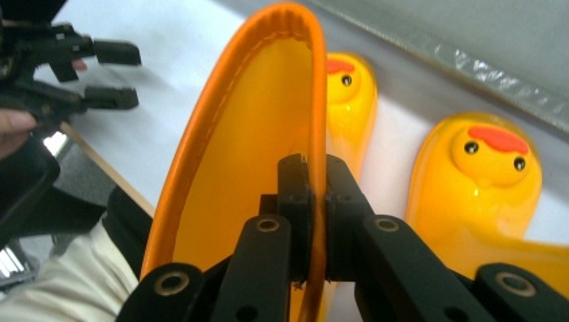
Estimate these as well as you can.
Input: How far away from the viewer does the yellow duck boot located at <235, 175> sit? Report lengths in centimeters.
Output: 17.6 cm
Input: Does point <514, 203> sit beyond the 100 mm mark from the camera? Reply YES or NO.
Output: YES
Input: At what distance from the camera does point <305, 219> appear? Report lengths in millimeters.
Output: 79 mm
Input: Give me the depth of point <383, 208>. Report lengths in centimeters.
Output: 25.4 cm
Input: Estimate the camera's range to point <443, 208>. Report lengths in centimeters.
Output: 20.4 cm
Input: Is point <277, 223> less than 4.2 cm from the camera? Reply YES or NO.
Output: NO
